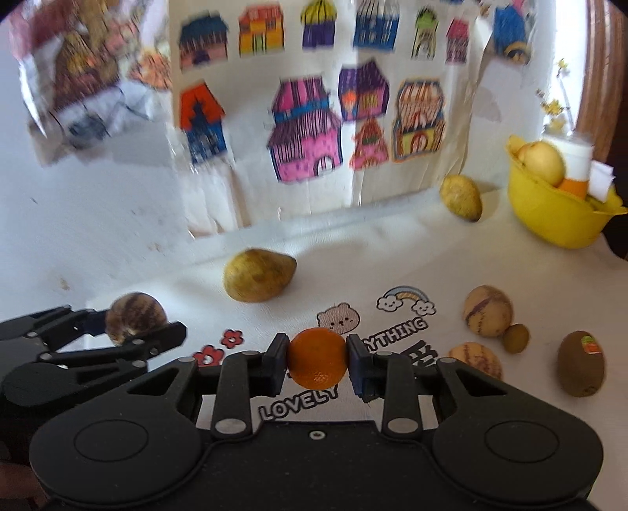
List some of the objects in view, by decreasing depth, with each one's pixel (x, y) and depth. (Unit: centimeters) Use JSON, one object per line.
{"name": "yellow round fruit", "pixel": [460, 194], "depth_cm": 35.6}
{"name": "yellow round fruit", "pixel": [541, 158], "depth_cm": 25.6}
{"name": "yellow round fruit", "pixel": [253, 275], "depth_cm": 25.6}
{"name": "paper with house drawings", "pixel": [284, 109], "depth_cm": 25.2}
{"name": "small brown round fruit", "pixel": [515, 339], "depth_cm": 21.8}
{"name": "small brown round fruit", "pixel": [132, 315], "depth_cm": 17.6}

